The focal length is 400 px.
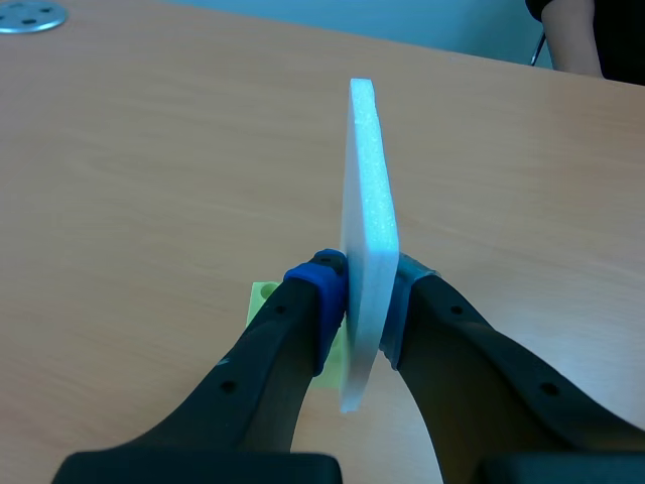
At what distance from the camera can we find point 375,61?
0.380 m

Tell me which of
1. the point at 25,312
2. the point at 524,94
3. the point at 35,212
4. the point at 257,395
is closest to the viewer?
the point at 257,395

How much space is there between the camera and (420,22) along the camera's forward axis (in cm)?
71.5

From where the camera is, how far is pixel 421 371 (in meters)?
0.094

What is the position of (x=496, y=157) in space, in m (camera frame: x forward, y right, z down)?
(0.296, 0.128, -0.069)

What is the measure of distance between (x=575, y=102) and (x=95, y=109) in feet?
1.348

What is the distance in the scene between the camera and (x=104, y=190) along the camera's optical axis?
244mm

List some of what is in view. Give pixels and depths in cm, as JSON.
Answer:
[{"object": "thin white foam card", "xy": [366, 182], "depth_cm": 8.9}]

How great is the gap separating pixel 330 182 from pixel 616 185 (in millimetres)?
211

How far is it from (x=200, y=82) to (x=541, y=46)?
0.724 metres

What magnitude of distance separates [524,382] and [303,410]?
4.87 inches

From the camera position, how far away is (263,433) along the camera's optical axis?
0.218ft

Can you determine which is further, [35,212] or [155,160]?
[155,160]

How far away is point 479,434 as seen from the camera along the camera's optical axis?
7.1 centimetres

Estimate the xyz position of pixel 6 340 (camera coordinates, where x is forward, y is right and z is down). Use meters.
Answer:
(0.180, -0.147, 0.041)

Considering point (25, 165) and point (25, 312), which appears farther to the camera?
point (25, 165)

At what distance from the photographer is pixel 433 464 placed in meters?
0.160

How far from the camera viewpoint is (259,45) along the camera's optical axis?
1.266 feet
